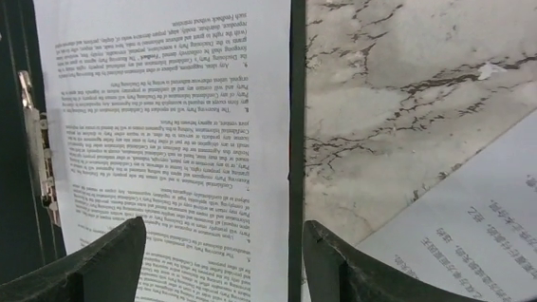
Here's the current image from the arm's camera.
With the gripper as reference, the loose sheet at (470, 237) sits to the right.
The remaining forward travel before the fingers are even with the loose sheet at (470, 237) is 1.3 centimetres.
